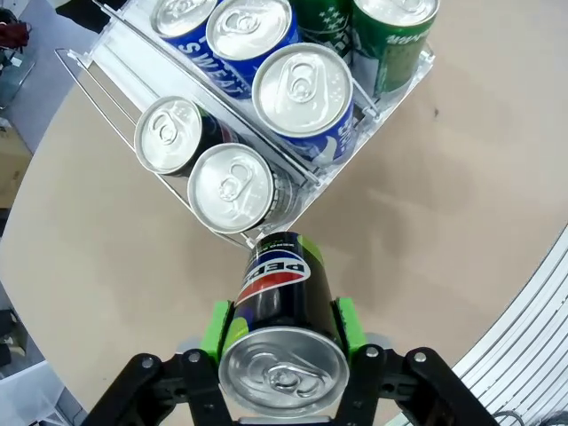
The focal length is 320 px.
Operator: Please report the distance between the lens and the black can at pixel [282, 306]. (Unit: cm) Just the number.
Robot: 11.6
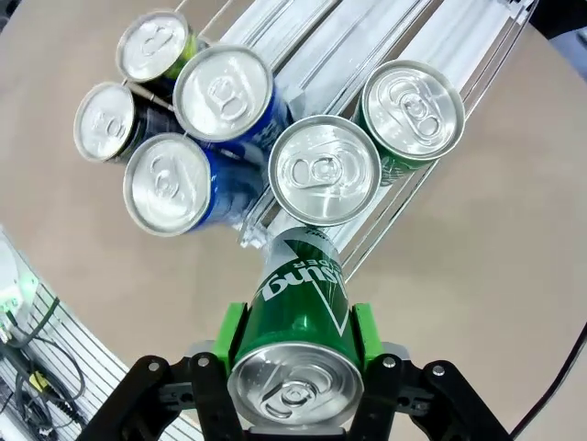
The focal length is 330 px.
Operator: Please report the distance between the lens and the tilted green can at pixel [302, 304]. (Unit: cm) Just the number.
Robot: 11.9
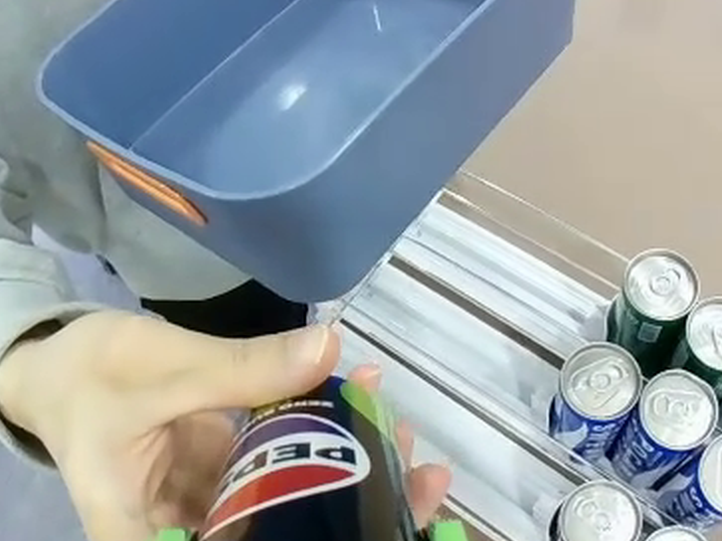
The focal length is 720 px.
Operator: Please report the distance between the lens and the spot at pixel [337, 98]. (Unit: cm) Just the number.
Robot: 43.3
